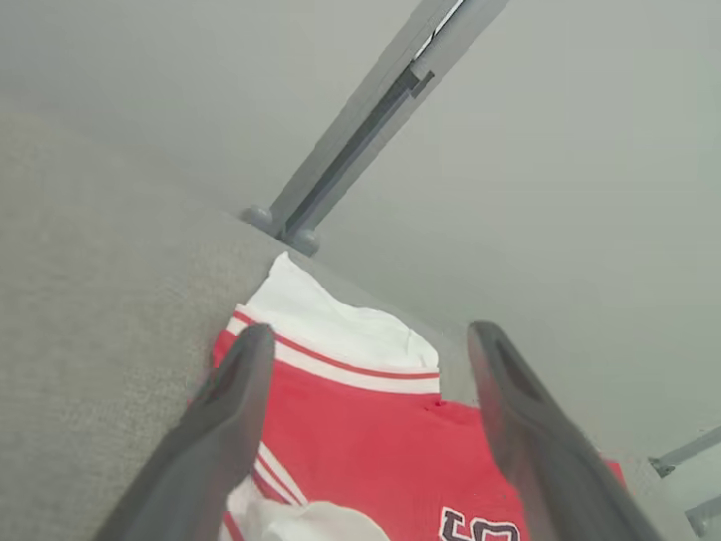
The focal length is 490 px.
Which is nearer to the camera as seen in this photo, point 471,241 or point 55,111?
point 55,111

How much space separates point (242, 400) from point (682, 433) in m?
1.294

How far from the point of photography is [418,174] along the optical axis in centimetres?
61.4

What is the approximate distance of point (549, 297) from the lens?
77.1cm

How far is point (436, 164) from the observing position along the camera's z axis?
60.6cm

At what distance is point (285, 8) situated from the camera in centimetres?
47.7

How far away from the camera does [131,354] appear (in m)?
0.209

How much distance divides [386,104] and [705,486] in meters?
0.988

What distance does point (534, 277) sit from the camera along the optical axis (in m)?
0.740

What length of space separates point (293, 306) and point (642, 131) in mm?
530

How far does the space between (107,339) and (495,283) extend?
2.035 ft

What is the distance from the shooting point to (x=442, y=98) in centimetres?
55.3

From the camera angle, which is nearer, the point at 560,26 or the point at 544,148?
the point at 560,26

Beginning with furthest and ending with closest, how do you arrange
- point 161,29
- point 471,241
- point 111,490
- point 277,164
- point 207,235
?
point 471,241 > point 277,164 > point 161,29 > point 207,235 > point 111,490

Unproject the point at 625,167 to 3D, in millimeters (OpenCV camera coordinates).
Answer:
(348, -134, 626)

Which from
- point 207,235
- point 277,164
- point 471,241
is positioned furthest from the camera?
point 471,241

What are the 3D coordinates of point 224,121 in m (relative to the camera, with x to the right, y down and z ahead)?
(-0.151, -0.166, 0.547)

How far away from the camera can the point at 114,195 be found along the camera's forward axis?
278mm

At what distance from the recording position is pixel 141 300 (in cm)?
23.4

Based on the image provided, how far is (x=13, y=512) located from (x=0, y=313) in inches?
2.96

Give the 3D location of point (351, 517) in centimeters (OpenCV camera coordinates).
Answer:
(-0.4, 10.8, 21.4)

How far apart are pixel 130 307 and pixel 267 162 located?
15.20 inches

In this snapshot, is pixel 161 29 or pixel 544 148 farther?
pixel 544 148
